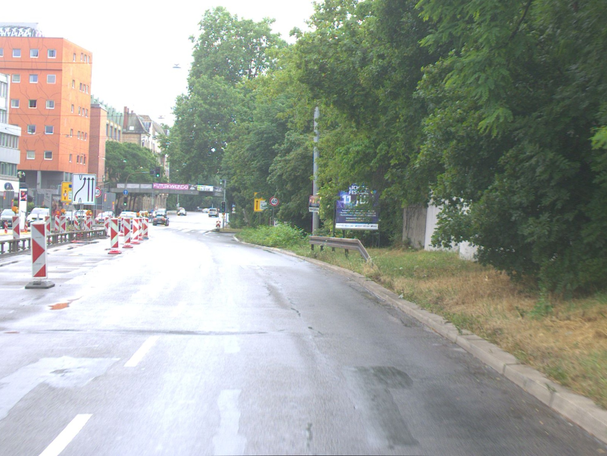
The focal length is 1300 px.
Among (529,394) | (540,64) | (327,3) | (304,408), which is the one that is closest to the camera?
(304,408)

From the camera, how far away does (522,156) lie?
59.1 ft

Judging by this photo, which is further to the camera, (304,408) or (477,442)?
(304,408)

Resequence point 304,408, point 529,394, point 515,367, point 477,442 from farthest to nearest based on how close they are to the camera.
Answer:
point 515,367 > point 529,394 > point 304,408 > point 477,442

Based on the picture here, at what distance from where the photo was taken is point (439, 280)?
84.7 feet

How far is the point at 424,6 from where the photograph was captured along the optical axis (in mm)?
22752

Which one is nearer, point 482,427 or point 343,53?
point 482,427

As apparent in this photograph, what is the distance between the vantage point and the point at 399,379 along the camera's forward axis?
470 inches

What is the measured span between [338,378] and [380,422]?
259 cm

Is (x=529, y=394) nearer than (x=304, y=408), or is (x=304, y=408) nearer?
(x=304, y=408)

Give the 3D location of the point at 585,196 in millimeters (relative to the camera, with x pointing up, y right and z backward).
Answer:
(447, 4060, -18654)

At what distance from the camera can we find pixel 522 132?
19.9 meters

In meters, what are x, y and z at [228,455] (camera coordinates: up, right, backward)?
(-1.40, -0.47, -8.07)

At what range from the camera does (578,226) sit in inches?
726

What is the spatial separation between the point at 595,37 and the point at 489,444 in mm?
10931

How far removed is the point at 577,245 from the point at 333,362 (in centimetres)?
758

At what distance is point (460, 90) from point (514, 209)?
3217 millimetres

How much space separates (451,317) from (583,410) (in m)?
8.31

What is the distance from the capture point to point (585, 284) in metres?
18.2

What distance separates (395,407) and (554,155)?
8.05m

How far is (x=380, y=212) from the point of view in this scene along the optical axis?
173 ft

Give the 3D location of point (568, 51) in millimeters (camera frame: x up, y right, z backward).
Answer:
(2561, 3861, -18940)

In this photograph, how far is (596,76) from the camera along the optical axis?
18110 millimetres
